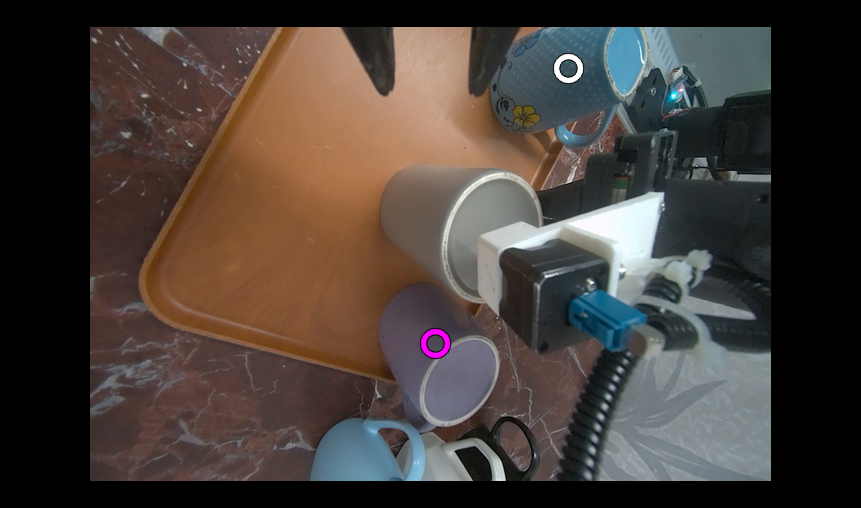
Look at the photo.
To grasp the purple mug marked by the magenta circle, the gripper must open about 8 centimeters.
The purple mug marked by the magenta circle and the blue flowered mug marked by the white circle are 22 centimeters apart.
